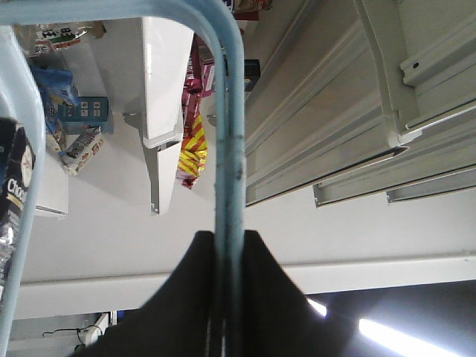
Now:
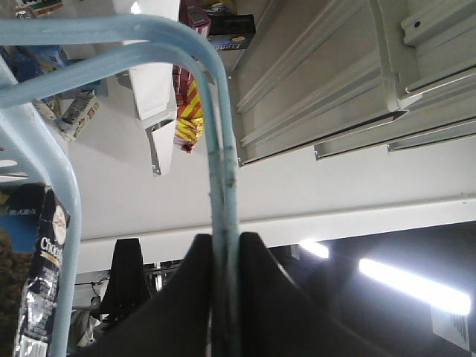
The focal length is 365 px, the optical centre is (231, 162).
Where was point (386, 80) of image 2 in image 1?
[386, 117]
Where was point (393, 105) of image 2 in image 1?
[393, 141]
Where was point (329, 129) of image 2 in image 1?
[330, 168]
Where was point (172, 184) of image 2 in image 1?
[169, 224]
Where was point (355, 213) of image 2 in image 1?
[356, 265]
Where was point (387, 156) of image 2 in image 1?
[387, 207]
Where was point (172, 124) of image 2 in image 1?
[178, 147]
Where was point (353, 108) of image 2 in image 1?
[354, 147]
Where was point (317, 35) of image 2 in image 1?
[319, 78]
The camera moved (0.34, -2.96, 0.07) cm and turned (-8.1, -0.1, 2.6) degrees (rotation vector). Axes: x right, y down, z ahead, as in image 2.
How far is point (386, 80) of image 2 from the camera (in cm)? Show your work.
Match in image 1: (386, 117)
Lens distortion: small
Corrected for the turn = (386, 117) rotated by (8.1, 0.1, -2.6) degrees = (388, 56)
Disparity in y = 56 − 80 = -24 px
Pixels from centre = 56 − 162 = -106 px
Depth = (focal length × move down − pixels from centre × move ahead) / disparity = (365 × (-2.96) − (-106) × 0.07) / (-24) = (-1080.4 − (-7.42)) / (-24) = -1072.98 / (-24) = 44.7 cm
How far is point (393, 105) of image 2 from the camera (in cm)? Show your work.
Match in image 1: (393, 141)
Lens distortion: small
Corrected for the turn = (393, 141) rotated by (8.1, 0.1, -2.6) degrees = (395, 81)
Disparity in y = 81 − 105 = -24 px
Pixels from centre = 81 − 162 = -81 px
Depth = (focal length × move down − pixels from centre × move ahead) / disparity = (365 × (-2.96) − (-81) × 0.07) / (-24) = (-1080.4 − (-5.67)) / (-24) = -1074.73 / (-24) = 44.8 cm
